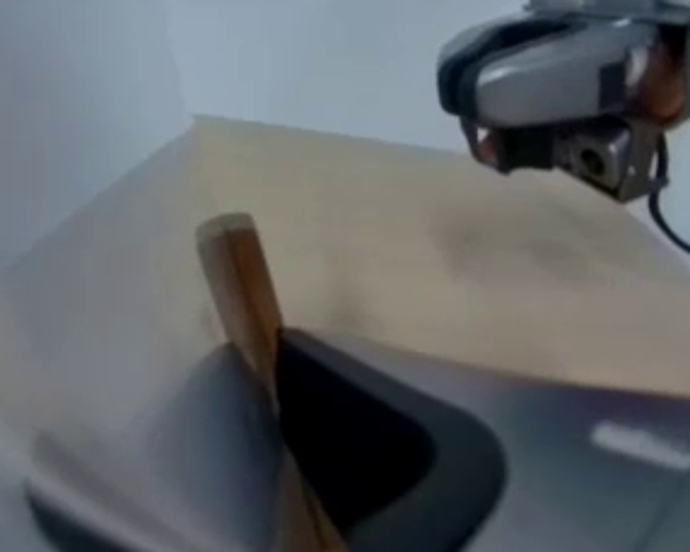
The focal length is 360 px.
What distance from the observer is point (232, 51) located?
435 millimetres

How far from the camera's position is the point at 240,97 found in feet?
1.573

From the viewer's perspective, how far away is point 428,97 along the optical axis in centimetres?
51.1

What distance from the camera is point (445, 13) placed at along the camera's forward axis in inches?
17.20

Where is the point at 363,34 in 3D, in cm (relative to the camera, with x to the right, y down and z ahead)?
(4.3, -32.9, 44.5)

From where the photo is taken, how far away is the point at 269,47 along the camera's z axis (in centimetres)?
43.8

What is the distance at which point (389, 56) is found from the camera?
468 mm

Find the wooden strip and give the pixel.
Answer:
(237,280)

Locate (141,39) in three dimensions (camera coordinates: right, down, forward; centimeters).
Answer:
(-29.2, -34.1, 40.0)

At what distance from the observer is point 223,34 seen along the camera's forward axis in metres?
0.417

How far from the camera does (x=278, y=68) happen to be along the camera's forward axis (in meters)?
0.461
